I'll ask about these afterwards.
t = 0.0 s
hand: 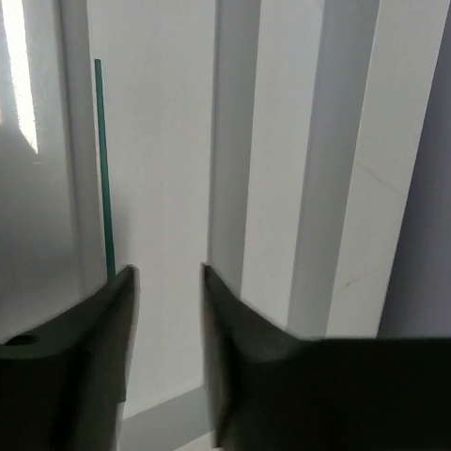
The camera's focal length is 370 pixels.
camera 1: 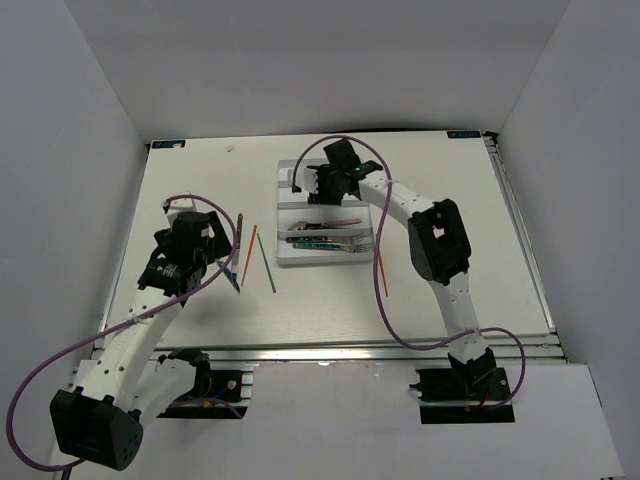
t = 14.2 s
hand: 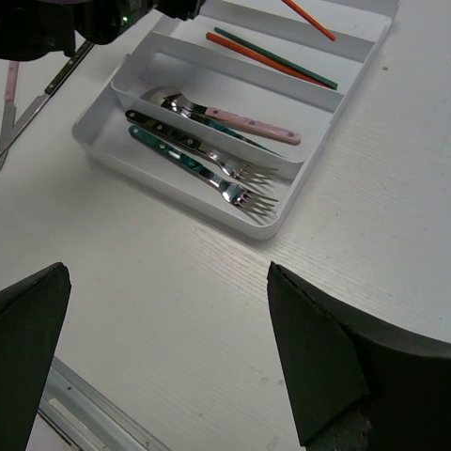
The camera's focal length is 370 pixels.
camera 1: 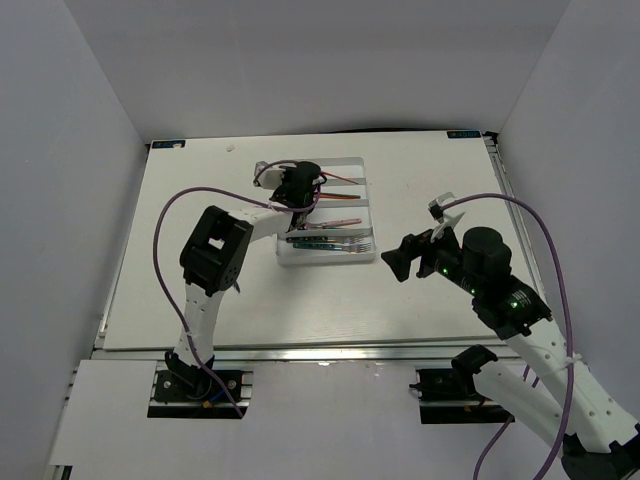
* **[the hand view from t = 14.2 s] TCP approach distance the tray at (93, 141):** 30.8 cm
